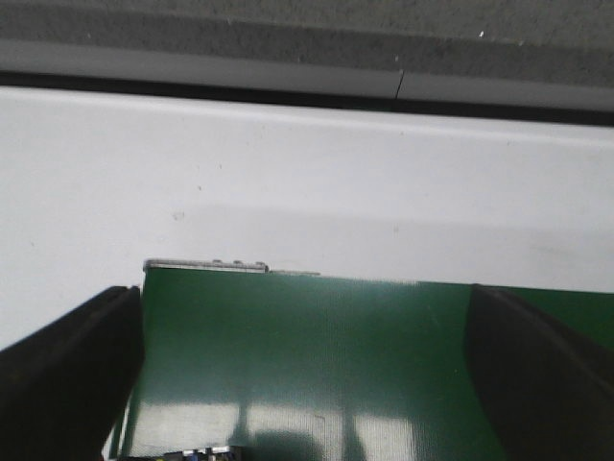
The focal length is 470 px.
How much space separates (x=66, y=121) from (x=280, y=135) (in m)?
0.19

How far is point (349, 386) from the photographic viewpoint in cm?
26.8

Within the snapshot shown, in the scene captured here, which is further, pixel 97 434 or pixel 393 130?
pixel 393 130

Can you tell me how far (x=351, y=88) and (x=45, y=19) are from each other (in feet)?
0.82

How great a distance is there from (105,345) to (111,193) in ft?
1.10

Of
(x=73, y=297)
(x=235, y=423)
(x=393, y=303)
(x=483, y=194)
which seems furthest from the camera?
(x=483, y=194)

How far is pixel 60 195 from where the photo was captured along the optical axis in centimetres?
39.0

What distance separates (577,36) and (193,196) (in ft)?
1.05

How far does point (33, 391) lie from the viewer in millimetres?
64

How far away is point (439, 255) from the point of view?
0.37m

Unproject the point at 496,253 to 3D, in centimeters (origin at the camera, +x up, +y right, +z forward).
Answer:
(-3.5, 15.0, 37.5)

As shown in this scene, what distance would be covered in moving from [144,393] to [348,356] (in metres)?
0.12

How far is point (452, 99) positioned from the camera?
42.8 centimetres

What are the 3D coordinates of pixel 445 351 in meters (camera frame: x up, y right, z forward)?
(-0.084, 0.081, 0.277)

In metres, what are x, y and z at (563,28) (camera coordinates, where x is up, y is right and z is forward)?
(0.135, 0.191, 0.354)

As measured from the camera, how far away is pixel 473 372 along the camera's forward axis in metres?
0.10

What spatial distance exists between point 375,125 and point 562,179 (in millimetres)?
166

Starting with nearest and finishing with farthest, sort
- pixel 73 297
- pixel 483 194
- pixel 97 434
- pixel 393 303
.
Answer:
pixel 97 434 < pixel 393 303 < pixel 73 297 < pixel 483 194

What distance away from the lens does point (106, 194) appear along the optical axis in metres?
0.39

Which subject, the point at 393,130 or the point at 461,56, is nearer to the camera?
the point at 461,56

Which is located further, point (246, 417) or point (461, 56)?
point (461, 56)

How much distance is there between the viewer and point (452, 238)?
381 mm

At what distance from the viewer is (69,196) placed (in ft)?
1.28
